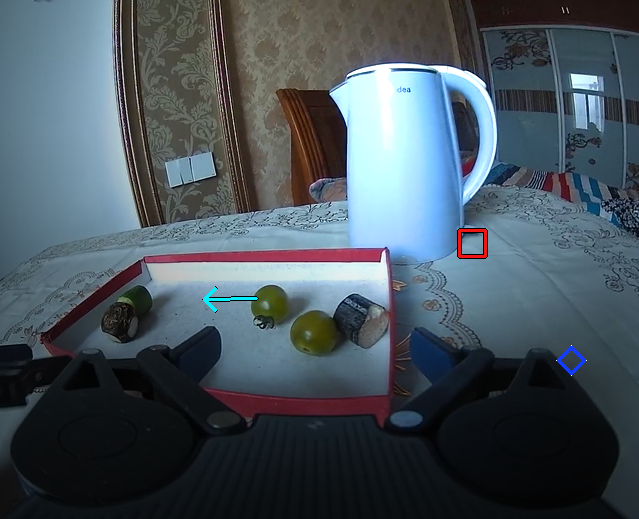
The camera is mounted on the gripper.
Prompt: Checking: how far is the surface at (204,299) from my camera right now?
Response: Maybe 323 mm.

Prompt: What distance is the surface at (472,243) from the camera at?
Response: 381 mm.

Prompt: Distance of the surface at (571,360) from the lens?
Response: 169 mm or so.

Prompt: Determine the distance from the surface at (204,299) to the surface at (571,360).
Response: Roughly 354 mm in a straight line.

